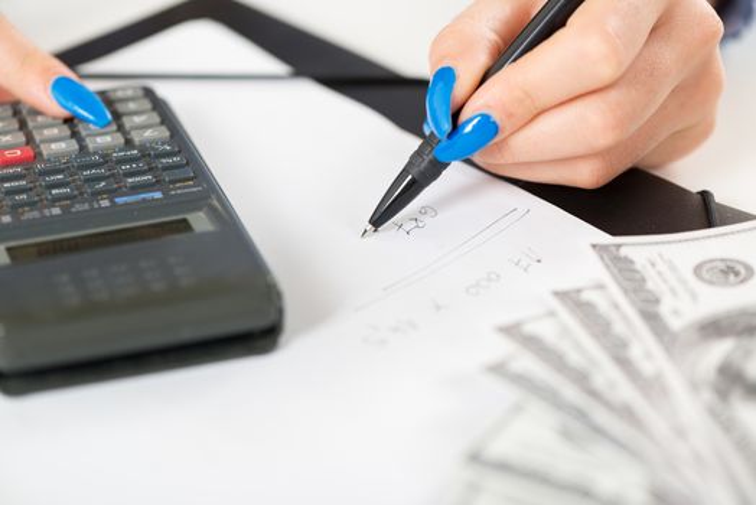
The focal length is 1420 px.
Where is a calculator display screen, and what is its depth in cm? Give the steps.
Pixel: (97, 240)
Endpoints: (7, 254), (191, 224)
Span in pixels = √((191 - 7)² + (254 - 224)²) = 186 px
Actual span ≈ 5.3 cm
Distance = focal length · actual span / span in pixels = 1420 · 5.3 / 186 = 40.5 cm
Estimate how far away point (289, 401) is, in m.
0.377
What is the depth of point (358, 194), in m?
0.464
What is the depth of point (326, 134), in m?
0.501
